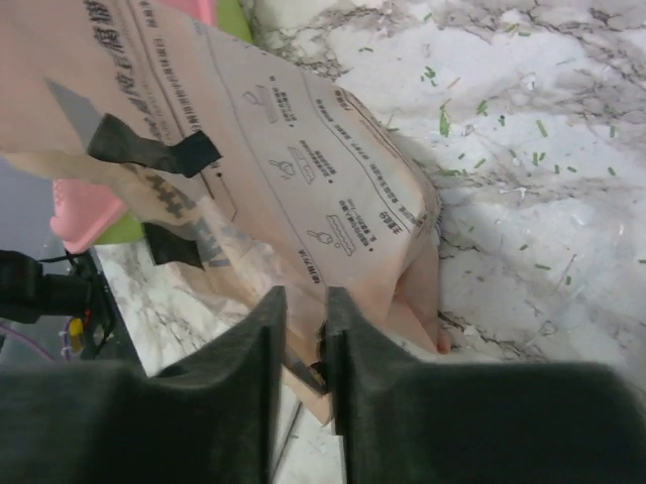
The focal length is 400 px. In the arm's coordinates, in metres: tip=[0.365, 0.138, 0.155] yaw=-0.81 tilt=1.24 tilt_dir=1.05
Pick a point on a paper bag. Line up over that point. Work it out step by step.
Paper bag: at (260, 178)
Where the gripper would land: (454, 312)
Gap right in the image ≈ -0.018 m
Gap up in the image ≈ 0.048 m
Image right, in the arm's axes = (cos(yaw), sin(yaw)) = (cos(-0.81), sin(-0.81)) = (0.689, -0.724)
Image up, in the arm's axes = (-sin(yaw), cos(yaw)) = (0.724, 0.689)
Move = gap right × image right + gap up × image up = -0.018 × (0.689, -0.724) + 0.048 × (0.724, 0.689) = (0.022, 0.046) m
New position = tip + move = (0.365, 0.138) + (0.022, 0.046) = (0.387, 0.184) m
Distance to move = √(0.022² + 0.046²) = 0.051 m
Lined up to begin with (within 0.02 m)? 0.051 ≥ 0.02, so no
